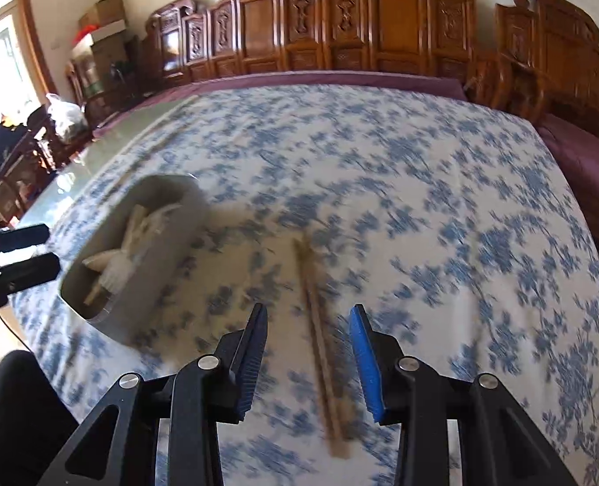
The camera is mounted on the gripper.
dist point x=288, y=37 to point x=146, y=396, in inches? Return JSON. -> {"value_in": 57.7}
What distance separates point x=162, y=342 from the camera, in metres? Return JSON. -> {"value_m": 0.226}
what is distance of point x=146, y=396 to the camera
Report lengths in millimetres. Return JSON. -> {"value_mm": 64}
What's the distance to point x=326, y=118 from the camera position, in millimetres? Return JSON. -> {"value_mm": 465}
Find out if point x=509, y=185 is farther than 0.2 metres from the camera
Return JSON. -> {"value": true}
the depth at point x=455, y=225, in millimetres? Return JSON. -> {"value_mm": 265}
